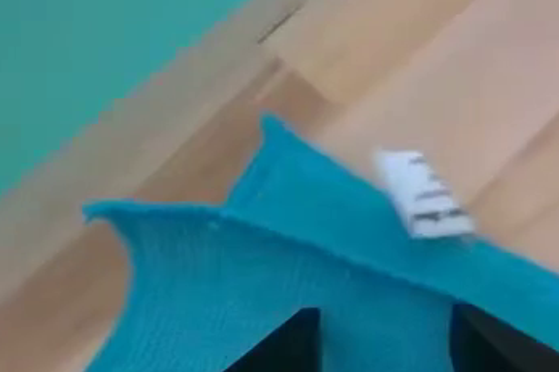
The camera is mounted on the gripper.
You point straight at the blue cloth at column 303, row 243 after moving 18mm left and 8mm up.
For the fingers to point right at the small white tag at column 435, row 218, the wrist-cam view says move up.
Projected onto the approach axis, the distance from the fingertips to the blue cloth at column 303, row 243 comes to 30mm.
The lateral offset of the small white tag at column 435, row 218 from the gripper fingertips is 16mm right.
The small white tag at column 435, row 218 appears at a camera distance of 133mm.
